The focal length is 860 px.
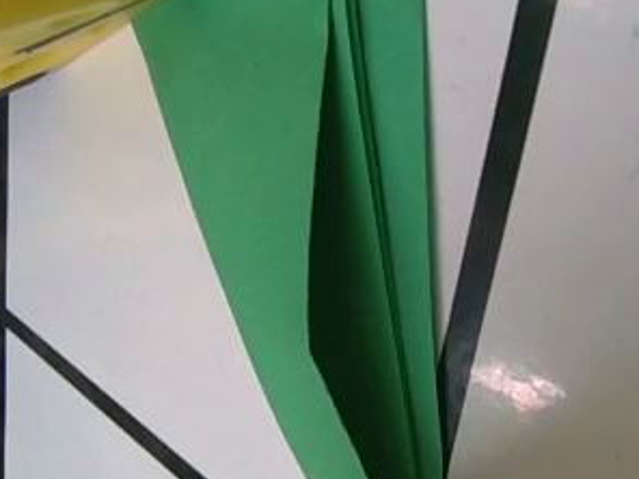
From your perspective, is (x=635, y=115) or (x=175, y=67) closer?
(x=635, y=115)

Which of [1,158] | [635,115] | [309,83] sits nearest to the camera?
[635,115]

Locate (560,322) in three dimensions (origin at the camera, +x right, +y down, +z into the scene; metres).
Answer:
(0.022, 0.008, 0.077)

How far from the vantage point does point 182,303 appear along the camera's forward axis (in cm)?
12.0

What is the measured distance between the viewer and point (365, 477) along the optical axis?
0.317ft

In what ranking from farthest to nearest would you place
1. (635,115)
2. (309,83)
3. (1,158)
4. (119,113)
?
(1,158) > (119,113) > (309,83) > (635,115)

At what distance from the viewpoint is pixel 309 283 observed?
9.9cm

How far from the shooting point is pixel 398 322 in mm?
90

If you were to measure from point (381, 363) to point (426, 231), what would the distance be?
16mm

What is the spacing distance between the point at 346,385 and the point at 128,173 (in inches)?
1.94

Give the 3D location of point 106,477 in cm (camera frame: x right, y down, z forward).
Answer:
(-3.5, 4.0, 14.4)

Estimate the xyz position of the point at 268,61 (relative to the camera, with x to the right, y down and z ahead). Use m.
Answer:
(-0.006, -0.020, 0.098)

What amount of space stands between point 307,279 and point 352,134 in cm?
1.9

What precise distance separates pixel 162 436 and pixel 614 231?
8.1 cm

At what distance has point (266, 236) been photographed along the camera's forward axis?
0.103m

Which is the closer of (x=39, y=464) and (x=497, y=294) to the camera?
(x=497, y=294)

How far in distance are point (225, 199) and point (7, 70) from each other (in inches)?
1.33

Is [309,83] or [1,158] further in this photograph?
[1,158]

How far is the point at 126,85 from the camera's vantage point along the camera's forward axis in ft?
0.401

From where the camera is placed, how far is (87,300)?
14.0cm

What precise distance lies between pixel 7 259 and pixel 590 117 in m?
0.119

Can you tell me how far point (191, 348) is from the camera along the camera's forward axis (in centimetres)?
12.1

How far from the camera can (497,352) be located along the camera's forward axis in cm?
8.2
